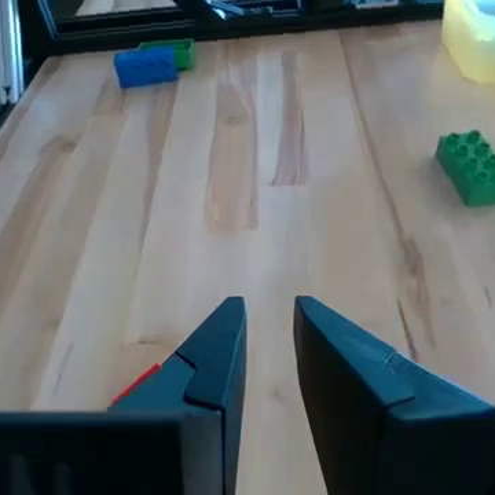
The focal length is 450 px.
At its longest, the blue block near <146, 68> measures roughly 6.4cm.
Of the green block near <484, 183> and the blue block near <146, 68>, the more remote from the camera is the blue block.
